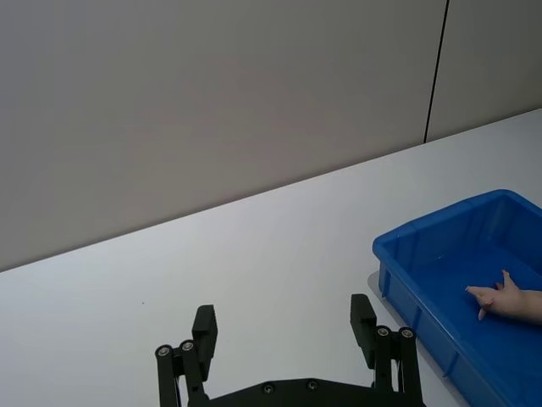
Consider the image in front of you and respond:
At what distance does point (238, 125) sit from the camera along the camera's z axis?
17.83 inches

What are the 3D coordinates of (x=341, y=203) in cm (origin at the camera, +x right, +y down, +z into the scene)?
(10.0, 0.7, 48.1)

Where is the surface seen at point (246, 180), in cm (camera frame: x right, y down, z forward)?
(-4.0, -2.8, 50.8)

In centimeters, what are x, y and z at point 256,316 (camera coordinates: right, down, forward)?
(-1.8, 12.7, 35.9)

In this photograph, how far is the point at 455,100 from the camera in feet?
1.843

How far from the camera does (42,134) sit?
0.375 m

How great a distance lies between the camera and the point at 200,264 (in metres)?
0.417

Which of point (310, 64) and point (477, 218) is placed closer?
point (477, 218)

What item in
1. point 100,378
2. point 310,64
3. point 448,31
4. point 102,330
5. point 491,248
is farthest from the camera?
point 448,31

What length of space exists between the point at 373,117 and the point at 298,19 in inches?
7.81

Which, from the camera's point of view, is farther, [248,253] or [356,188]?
[356,188]

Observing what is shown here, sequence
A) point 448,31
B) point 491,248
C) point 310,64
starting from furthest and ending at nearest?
1. point 448,31
2. point 310,64
3. point 491,248

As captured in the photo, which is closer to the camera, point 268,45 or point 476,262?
point 476,262

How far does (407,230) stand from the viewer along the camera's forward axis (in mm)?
336

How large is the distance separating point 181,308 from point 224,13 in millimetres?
334

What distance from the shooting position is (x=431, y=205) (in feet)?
1.519

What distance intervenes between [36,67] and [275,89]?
10.50 inches

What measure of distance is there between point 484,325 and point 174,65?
42.6 cm

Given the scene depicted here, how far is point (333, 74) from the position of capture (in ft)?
1.503

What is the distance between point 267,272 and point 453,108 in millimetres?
434

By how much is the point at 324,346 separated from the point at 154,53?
0.360 metres

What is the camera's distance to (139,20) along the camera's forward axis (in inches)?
13.68

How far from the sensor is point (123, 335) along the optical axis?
1.160 feet
